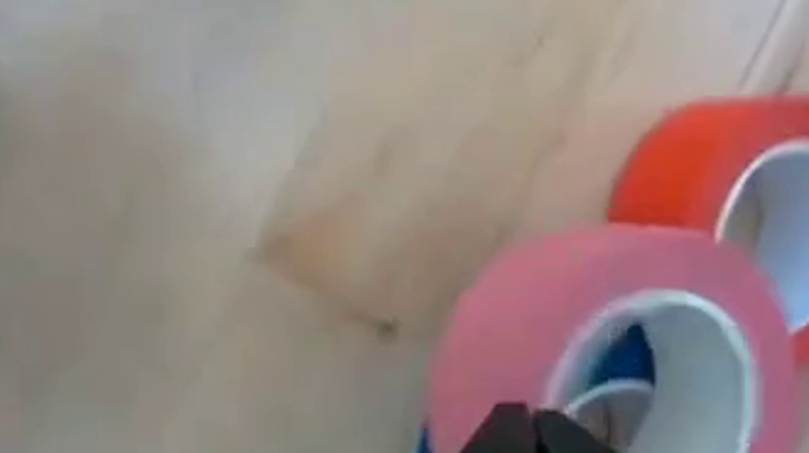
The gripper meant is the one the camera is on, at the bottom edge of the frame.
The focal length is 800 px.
hand-cam up/down offset from the gripper's centerline to the red roll @ 763,211 = Up 1 centimetre.
measured fingertip distance to the pink roll @ 636,380 = 5 centimetres.
the red roll @ 763,211 left/right of gripper = Right.
the red roll @ 763,211 distance along gripper axis = 9 centimetres.
